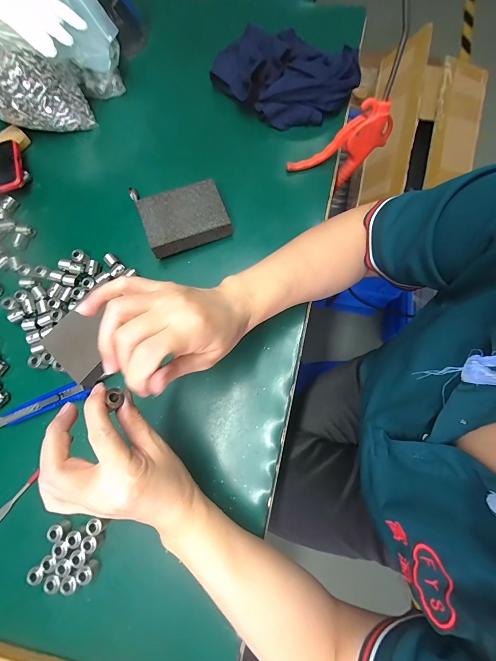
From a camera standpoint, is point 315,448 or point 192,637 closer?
point 192,637

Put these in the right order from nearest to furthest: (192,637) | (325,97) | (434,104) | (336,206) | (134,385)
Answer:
(134,385), (192,637), (325,97), (434,104), (336,206)

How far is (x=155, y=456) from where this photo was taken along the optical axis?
0.237m

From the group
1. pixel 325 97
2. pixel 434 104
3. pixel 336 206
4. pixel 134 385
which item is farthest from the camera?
pixel 336 206

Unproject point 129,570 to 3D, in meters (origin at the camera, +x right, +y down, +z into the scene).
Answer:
(-0.119, 0.241, 0.303)

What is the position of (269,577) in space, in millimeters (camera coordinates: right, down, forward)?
(18, 209, 254)

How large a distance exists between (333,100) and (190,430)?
1.441ft

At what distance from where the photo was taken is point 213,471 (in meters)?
0.317

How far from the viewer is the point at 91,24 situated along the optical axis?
356mm

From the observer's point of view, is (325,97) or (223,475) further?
(325,97)

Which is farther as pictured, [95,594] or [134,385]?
[95,594]

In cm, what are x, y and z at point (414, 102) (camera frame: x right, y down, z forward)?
(26.0, -35.7, 47.2)

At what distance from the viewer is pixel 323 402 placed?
0.467 m

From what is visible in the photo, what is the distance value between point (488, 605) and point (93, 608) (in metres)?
0.330

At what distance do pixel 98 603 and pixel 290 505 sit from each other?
21.5 centimetres

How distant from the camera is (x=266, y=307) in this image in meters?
0.281

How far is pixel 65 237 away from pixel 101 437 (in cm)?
30.4

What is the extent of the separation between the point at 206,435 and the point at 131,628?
0.186m

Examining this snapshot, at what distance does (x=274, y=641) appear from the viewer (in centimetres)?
23.9

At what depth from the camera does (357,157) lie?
38.2 cm

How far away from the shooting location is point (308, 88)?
14.74 inches

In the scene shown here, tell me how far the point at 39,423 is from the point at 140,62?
0.509 meters

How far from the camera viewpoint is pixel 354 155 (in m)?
0.379
